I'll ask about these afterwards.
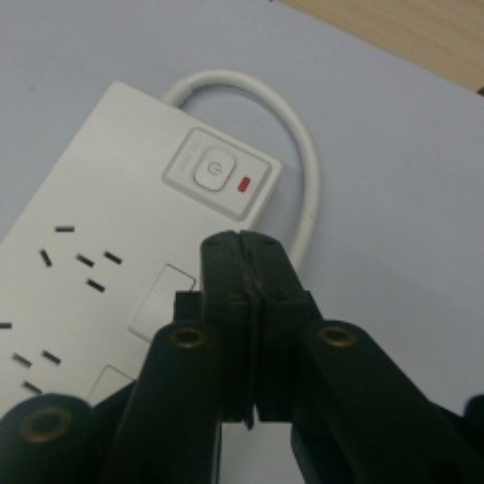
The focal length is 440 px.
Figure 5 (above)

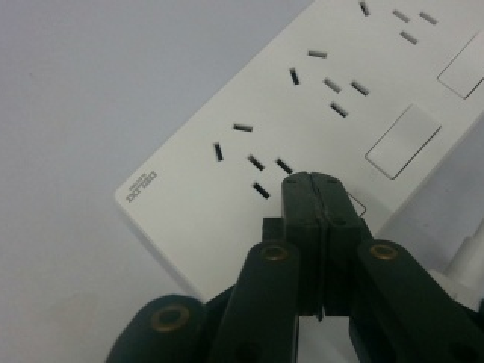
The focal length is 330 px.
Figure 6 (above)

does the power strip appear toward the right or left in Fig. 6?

Right.

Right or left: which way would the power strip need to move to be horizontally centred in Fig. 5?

Right.

